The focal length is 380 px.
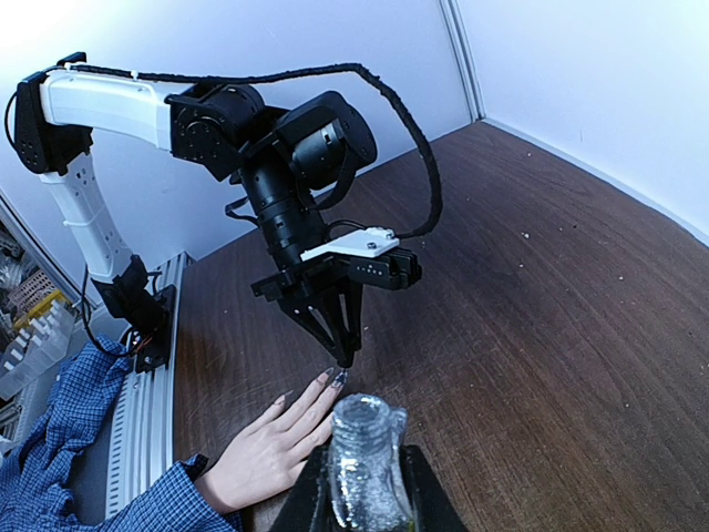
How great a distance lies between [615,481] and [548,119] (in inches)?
22.78

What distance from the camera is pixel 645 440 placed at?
0.23m

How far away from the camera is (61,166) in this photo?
13.26 inches

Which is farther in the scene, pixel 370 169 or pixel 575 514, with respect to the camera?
pixel 370 169

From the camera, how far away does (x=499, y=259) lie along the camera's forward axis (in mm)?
444

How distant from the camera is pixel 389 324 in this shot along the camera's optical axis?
43.3cm

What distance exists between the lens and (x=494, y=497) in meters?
0.25

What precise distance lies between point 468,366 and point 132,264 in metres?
0.49

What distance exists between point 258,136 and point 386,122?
50.2 cm

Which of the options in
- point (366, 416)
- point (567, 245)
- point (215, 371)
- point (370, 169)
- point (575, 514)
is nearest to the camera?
point (366, 416)

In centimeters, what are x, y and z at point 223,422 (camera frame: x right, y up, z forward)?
(-16.4, -19.1, 40.3)

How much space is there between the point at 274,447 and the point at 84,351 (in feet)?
1.40

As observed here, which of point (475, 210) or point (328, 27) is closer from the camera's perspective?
point (475, 210)

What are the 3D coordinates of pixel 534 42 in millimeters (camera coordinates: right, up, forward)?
(290, 366, 503)

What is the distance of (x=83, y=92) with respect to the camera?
26.4cm

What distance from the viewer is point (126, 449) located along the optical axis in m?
0.41

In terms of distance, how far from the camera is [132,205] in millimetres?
681
